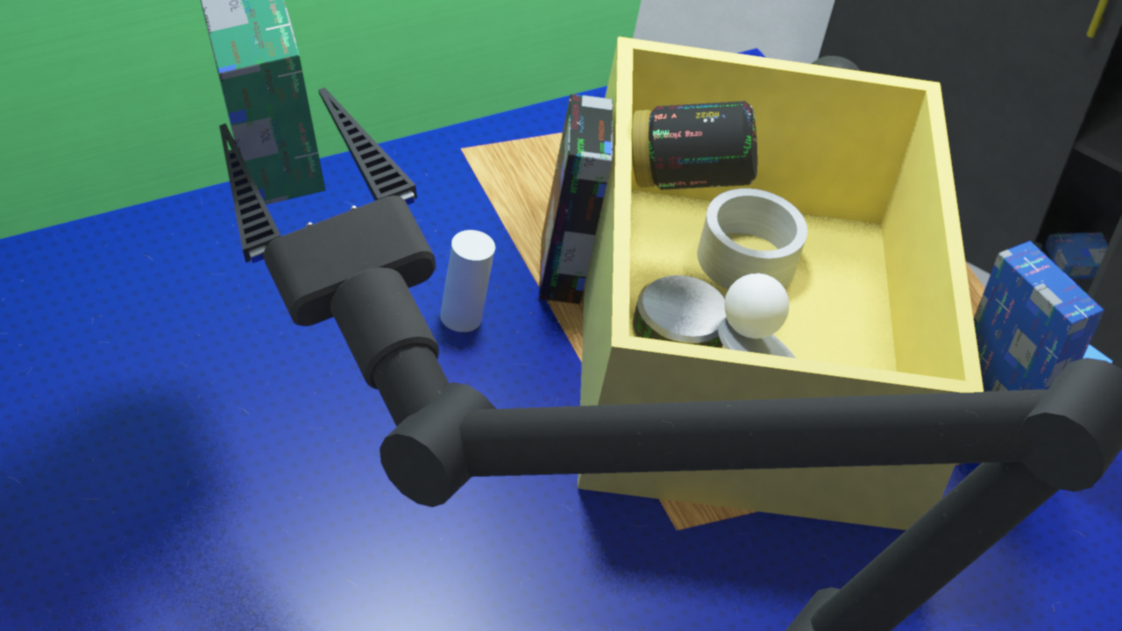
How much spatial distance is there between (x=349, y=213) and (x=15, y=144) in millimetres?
726

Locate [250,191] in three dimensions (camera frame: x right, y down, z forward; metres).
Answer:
(-0.228, -0.091, 1.690)

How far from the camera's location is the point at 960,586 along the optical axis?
75.24 inches

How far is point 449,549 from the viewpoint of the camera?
1.85 metres

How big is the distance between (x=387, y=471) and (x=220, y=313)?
1.635ft

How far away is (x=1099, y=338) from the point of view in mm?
3206

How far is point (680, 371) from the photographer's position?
1.82 metres

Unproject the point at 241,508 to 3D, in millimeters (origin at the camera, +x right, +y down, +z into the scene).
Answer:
(-257, 155, 1852)

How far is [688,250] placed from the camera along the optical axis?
2153 mm

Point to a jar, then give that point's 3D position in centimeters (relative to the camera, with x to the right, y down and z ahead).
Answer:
(695, 145), at (11.5, -14.6, 197.5)

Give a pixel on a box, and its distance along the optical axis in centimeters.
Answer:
(266, 95), 168.3 centimeters

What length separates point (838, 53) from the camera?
11.648 feet

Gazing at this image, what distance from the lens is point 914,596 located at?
1590mm

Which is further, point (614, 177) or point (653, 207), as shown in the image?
point (653, 207)

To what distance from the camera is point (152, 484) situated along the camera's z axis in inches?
73.05

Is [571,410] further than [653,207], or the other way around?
[653,207]

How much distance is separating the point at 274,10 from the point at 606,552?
0.52 metres

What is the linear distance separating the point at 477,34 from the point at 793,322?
0.58 m

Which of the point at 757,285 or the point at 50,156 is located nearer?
the point at 757,285
